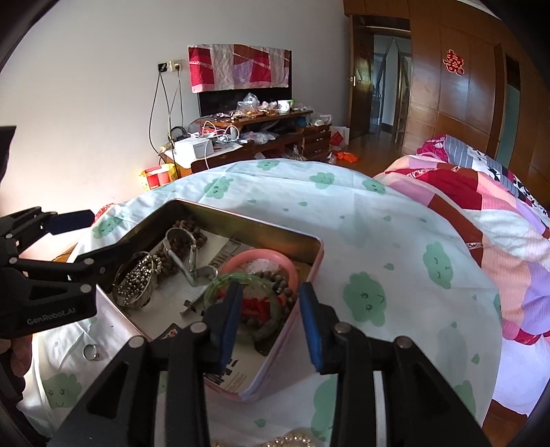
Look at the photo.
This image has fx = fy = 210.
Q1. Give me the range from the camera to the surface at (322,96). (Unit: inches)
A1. around 79.2 inches

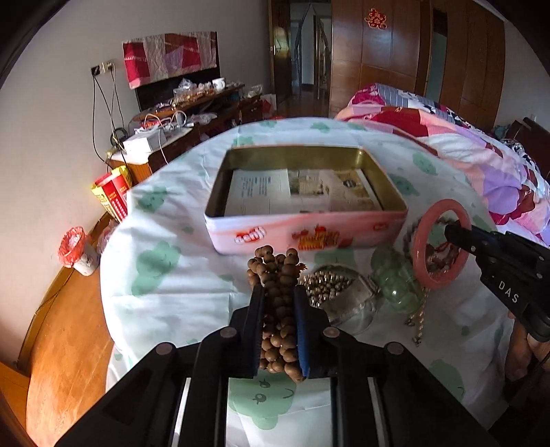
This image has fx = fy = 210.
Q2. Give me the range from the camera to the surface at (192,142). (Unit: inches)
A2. around 45.1 inches

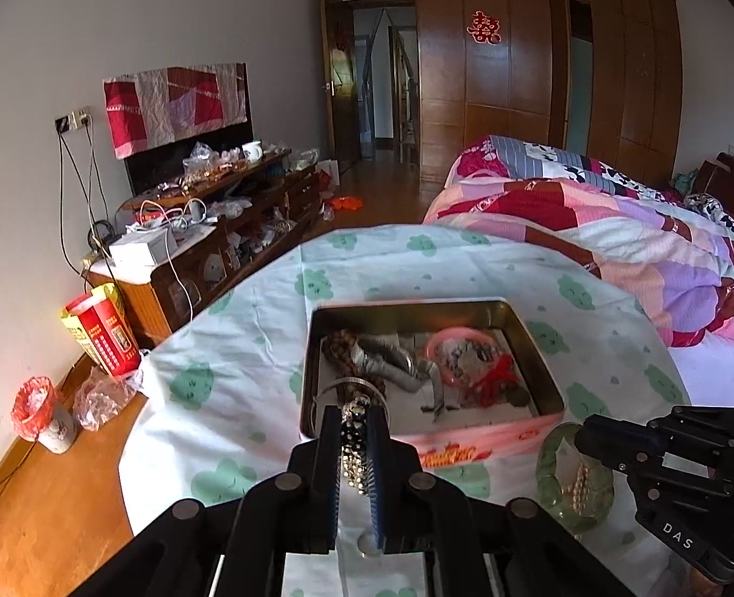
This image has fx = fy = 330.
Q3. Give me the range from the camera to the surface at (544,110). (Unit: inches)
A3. around 89.9 inches

